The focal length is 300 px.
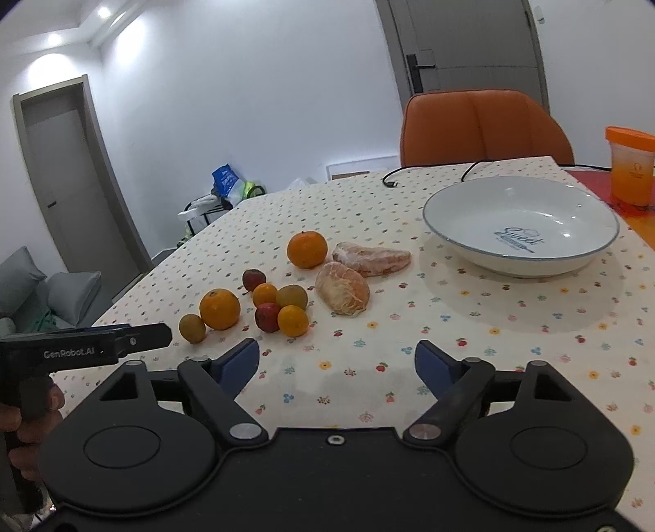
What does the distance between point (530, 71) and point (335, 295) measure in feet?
5.987

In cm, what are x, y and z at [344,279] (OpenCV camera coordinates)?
(0.6, 0.7, 25.8)

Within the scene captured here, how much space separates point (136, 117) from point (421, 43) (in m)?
2.239

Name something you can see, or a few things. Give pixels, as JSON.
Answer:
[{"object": "white bowl", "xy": [442, 229]}, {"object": "orange-lidded cup", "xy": [631, 170]}]

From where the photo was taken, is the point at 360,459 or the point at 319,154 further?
the point at 319,154

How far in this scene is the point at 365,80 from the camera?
150.4cm

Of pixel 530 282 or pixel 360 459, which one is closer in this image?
pixel 360 459

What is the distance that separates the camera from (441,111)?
25.61 inches

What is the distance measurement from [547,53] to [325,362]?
185.2 centimetres

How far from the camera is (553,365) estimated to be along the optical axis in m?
0.150

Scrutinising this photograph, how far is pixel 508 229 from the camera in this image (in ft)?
0.954

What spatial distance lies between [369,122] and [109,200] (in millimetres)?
2271

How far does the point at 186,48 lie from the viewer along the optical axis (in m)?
1.557

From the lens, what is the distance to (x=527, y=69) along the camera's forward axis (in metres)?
1.180

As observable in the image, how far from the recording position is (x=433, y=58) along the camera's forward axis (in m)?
1.320

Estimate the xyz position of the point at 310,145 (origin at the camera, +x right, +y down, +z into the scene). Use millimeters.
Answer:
(-165, -783, 1805)

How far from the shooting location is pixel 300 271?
330mm

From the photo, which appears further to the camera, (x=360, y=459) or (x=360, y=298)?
(x=360, y=298)
